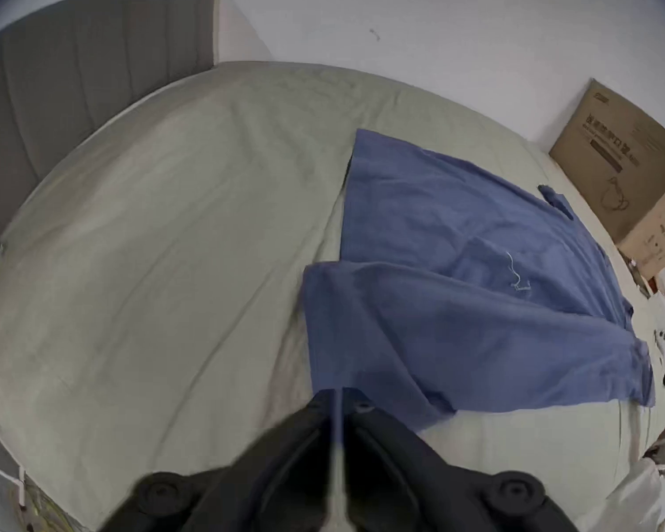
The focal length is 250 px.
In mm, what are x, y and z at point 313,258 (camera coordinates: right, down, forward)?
(-15, -6, 193)

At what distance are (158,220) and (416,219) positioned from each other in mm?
246

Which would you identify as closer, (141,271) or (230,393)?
(230,393)

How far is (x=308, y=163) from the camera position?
0.274 metres

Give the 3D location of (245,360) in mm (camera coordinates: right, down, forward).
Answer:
(-52, 56, 137)

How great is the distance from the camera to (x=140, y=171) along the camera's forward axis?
23.2 cm

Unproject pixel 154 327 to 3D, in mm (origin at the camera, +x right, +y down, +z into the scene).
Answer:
(-119, 38, 137)

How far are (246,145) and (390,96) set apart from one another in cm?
47.0

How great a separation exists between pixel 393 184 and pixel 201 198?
0.204 meters

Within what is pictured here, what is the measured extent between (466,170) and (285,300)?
0.350m

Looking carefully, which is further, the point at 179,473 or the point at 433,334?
the point at 433,334

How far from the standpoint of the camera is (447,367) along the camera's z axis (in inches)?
5.79

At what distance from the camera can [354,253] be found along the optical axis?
0.658 feet

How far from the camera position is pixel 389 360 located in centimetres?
13.8

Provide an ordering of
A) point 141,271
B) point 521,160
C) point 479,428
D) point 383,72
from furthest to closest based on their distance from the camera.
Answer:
point 383,72 > point 521,160 > point 141,271 > point 479,428

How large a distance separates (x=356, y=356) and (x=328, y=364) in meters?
0.017

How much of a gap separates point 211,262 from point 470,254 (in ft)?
0.758

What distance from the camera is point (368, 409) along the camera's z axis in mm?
84

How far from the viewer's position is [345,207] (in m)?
0.235

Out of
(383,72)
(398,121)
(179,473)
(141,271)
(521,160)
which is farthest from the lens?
(383,72)

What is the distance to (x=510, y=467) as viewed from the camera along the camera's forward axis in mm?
113

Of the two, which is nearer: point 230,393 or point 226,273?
point 230,393

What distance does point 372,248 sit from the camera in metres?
0.207
